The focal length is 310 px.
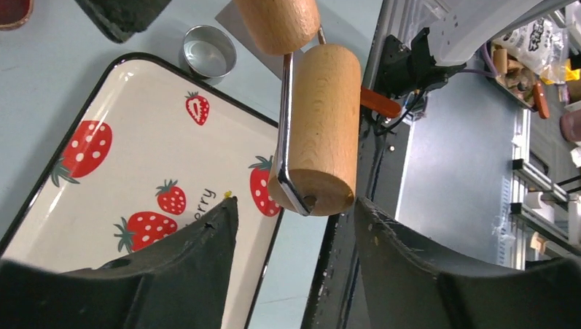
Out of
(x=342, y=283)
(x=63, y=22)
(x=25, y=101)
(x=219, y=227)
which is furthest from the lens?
(x=342, y=283)

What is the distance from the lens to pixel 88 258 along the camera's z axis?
33.1 cm

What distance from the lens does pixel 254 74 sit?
46.8 centimetres

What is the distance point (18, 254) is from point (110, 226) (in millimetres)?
78

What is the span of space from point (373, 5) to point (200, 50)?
38.8cm

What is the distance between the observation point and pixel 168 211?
14.90 inches

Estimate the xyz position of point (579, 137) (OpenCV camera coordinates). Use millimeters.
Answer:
(2891, -269, 3031)

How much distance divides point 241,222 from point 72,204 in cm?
18.9

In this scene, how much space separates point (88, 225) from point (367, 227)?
0.332 meters

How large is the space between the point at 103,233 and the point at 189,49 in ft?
0.824

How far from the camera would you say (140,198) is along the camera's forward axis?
1.198 ft

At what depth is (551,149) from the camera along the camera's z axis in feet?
9.446

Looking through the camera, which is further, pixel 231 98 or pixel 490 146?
pixel 490 146

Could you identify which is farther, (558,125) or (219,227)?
(558,125)

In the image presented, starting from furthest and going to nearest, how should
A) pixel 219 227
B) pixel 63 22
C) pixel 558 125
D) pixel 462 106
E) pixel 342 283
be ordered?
1. pixel 558 125
2. pixel 462 106
3. pixel 342 283
4. pixel 63 22
5. pixel 219 227

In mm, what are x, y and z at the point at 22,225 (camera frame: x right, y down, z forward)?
(-257, 59, 305)

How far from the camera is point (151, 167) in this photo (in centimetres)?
37.6

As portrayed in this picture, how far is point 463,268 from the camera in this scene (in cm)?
6.6

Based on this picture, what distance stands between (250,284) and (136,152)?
21.8 cm

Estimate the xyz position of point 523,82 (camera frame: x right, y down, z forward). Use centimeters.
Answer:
(63.9, -22.4, 83.9)

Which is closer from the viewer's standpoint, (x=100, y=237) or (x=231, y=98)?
(x=100, y=237)

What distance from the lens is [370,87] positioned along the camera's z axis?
0.582 m

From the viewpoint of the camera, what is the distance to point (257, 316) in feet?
1.358
